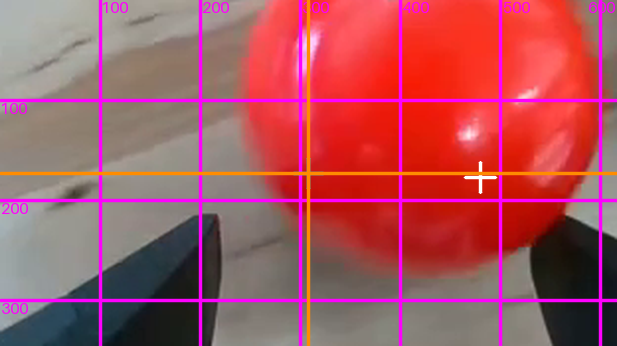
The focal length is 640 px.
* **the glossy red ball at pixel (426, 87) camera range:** 8.2 centimetres.
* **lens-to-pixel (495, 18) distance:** 8.3 centimetres.
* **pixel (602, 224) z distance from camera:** 13.1 centimetres.
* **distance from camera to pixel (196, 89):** 12.3 centimetres.
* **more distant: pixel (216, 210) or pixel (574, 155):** Pixel (216, 210).
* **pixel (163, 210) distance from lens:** 12.6 centimetres.
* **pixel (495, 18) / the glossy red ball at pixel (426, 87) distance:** 1.3 centimetres.
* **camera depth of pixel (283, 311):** 12.9 centimetres.
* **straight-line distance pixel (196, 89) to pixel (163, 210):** 2.4 centimetres.
